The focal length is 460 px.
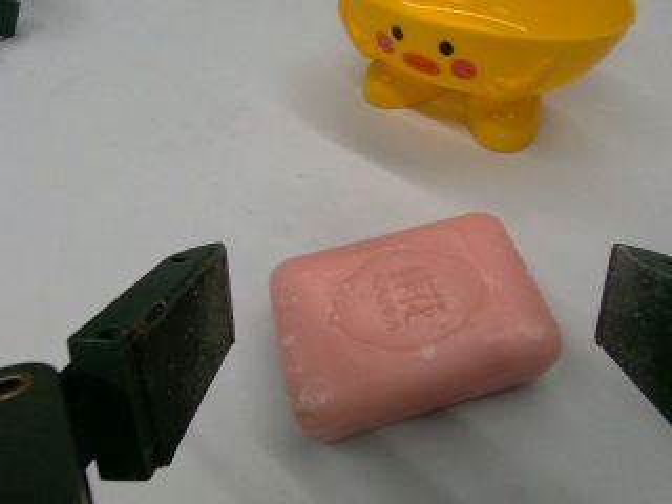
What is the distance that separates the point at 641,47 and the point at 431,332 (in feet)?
0.718

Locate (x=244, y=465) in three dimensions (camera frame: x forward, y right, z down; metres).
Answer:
(0.136, -0.026, 0.062)

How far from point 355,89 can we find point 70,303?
159 mm

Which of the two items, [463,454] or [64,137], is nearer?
[463,454]

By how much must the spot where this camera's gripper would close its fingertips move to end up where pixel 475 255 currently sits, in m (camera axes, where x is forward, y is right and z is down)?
(0.022, 0.023, -0.006)

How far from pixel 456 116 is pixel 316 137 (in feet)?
0.221

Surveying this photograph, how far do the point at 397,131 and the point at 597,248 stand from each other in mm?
101

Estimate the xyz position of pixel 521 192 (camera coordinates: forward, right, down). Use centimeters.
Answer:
(18.1, 7.6, -2.5)

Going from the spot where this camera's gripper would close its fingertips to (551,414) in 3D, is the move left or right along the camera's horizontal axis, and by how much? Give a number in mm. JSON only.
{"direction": "right", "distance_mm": 45}

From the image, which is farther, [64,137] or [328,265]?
[64,137]

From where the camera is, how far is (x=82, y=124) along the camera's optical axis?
24.2 cm

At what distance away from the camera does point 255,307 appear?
167 mm

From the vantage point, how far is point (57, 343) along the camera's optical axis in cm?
16.9

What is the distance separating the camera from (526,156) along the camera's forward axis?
192 millimetres

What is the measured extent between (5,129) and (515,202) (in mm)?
254

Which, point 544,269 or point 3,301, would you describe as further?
point 3,301

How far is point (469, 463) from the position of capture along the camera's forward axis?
0.127 meters

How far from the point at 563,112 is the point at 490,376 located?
14.7cm

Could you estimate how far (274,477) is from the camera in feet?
0.435

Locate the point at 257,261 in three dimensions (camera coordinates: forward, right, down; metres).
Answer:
(0.178, -0.030, 0.004)

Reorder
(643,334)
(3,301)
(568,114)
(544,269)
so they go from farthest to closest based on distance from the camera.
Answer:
(568,114), (3,301), (544,269), (643,334)

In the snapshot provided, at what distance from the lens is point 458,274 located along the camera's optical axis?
0.427 ft

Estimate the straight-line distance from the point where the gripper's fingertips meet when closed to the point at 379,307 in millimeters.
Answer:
19

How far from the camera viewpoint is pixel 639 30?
23.8 cm

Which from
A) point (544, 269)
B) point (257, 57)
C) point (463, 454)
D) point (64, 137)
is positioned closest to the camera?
point (463, 454)

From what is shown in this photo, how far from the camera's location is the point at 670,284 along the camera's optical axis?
0.073 meters

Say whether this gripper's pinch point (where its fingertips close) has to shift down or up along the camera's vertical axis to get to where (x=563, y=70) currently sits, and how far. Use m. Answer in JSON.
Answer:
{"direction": "up", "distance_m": 0.072}
